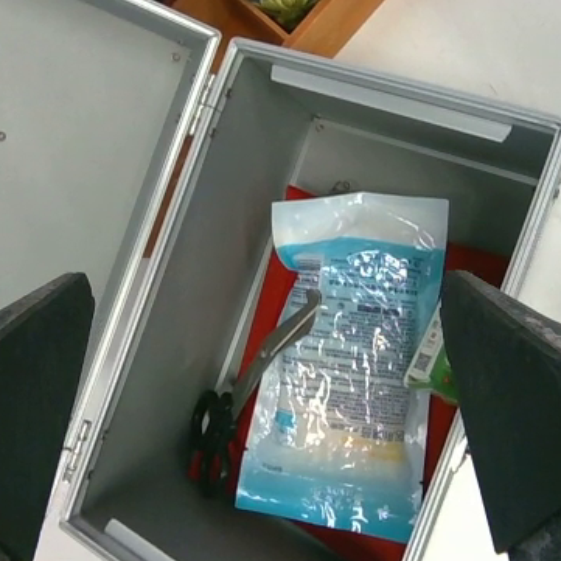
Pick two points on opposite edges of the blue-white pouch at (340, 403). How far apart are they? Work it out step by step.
Actual span ≈ 17.1 cm
Edges: (325, 525), (367, 192)
Span in pixels = √((367 - 325)² + (525 - 192)²) = 336 px
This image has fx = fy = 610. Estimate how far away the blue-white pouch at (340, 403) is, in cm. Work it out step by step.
Depth = focal length · actual span / span in pixels = 610 · 17.1 / 336 = 31.0 cm
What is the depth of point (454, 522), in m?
0.331
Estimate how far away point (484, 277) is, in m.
0.323
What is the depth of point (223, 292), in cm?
36.2
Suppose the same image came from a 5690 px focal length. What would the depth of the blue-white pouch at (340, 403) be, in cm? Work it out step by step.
Depth = focal length · actual span / span in pixels = 5690 · 17.1 / 336 = 289.6 cm
